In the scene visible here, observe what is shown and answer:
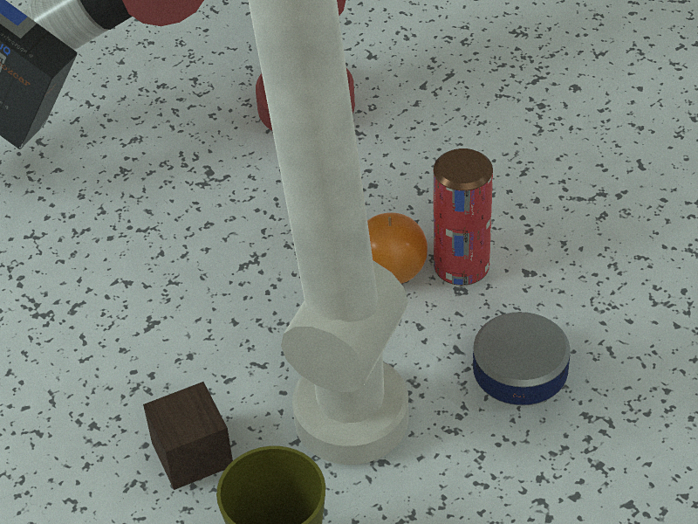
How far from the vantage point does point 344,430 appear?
1329 millimetres

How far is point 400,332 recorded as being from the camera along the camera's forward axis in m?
1.446

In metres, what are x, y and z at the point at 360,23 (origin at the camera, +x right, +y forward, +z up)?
(0.013, 1.751, 0.266)

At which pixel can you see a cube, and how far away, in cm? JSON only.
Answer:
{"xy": [188, 435], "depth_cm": 130.8}

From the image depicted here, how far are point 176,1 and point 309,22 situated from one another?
0.404 meters

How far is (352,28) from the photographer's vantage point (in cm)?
174.6

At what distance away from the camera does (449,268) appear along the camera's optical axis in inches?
57.60

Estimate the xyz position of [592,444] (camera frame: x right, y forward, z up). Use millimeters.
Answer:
(210, 1351, -157)

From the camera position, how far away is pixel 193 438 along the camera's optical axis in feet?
4.282

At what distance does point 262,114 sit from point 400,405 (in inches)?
16.52

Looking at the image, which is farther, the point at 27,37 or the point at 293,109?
the point at 27,37

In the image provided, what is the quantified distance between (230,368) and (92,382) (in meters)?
0.126

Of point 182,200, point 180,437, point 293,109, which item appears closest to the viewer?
point 293,109

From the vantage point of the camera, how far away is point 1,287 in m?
1.504

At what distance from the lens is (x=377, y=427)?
1.330 meters

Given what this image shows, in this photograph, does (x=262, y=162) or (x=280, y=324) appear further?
(x=262, y=162)

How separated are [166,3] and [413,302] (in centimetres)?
35.5

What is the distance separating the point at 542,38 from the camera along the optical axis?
1720 millimetres
